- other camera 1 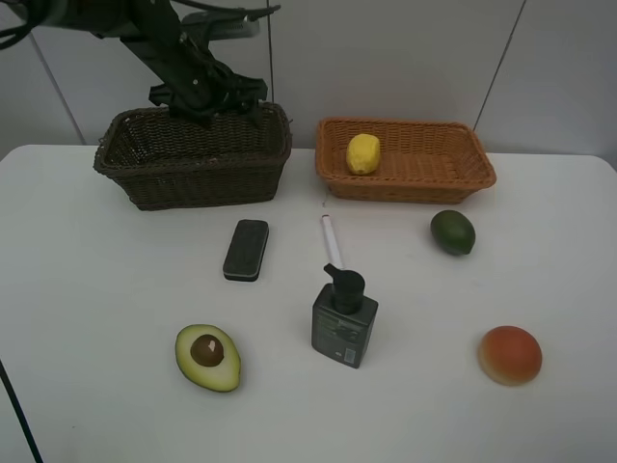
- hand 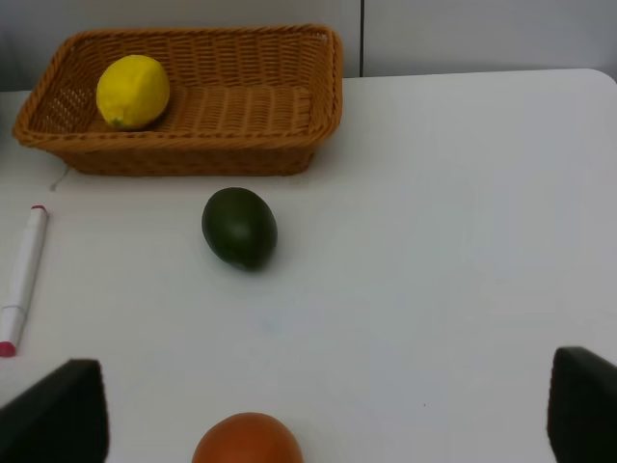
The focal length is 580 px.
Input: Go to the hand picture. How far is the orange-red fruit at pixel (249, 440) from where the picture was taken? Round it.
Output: The distance between the lens and the orange-red fruit at pixel (249, 440) is 0.34 m.
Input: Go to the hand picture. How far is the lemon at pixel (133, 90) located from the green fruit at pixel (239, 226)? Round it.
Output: The direct distance between the lemon at pixel (133, 90) and the green fruit at pixel (239, 226) works out to 0.23 m.
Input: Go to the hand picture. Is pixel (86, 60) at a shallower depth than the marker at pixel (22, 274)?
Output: No
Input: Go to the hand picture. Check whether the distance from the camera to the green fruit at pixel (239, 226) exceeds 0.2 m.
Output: Yes
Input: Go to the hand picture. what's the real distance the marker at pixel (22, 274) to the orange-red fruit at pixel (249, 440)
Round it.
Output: Between the marker at pixel (22, 274) and the orange-red fruit at pixel (249, 440), the distance is 0.27 m.
